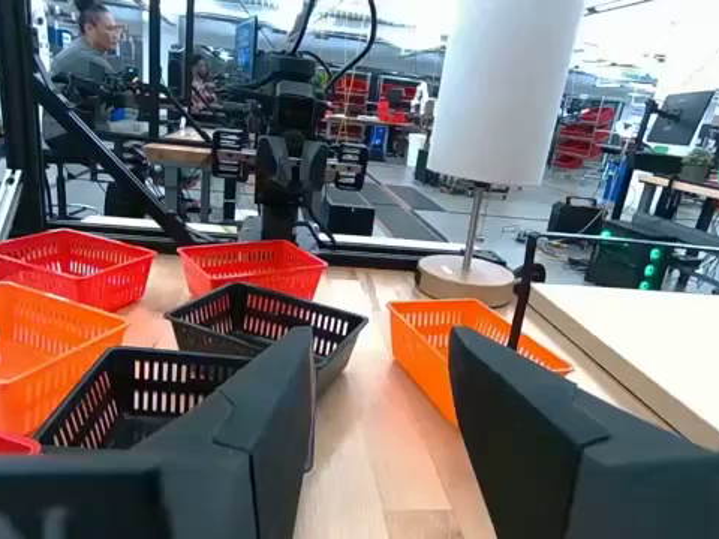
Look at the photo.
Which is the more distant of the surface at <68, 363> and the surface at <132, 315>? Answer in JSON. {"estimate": "surface at <132, 315>"}
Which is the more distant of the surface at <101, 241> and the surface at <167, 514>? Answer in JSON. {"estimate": "surface at <101, 241>"}
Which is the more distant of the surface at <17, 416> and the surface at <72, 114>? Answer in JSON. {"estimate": "surface at <72, 114>"}
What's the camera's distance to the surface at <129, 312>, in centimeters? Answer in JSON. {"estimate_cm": 53.5}
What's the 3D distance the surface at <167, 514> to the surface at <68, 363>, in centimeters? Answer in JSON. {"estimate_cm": 37.3}
